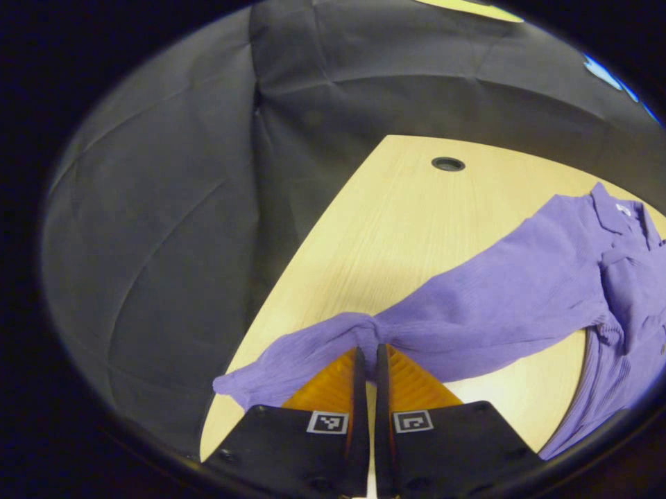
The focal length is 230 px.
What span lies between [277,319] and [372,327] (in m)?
0.088

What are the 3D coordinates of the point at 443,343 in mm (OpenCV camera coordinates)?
(75, 76, 129)

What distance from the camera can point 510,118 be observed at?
287 mm

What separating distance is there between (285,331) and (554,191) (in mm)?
460

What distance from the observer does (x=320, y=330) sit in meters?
0.157

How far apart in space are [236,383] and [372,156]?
17.64 inches

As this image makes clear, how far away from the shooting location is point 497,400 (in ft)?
0.278

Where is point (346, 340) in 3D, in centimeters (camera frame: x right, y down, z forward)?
(0.8, 7.6, 14.9)

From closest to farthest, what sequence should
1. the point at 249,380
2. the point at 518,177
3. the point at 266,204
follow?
the point at 249,380
the point at 518,177
the point at 266,204

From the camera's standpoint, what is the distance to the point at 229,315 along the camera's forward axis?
62.0 centimetres

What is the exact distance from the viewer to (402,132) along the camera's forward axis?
0.475 metres

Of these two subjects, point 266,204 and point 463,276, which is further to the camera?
point 266,204

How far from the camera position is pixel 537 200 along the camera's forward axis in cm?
21.9

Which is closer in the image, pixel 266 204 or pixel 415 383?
pixel 415 383

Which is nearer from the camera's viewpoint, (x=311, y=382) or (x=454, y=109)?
(x=311, y=382)

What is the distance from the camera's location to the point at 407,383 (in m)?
0.088

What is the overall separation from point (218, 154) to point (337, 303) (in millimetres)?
616

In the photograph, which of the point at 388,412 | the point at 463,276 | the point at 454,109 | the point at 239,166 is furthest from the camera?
the point at 239,166

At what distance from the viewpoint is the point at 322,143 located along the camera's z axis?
2.032 ft

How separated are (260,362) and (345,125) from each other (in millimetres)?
635

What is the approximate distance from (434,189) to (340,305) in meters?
0.227

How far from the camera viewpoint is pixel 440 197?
0.873ft

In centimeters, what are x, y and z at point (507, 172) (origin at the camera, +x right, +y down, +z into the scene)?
(30.6, -16.5, 28.5)
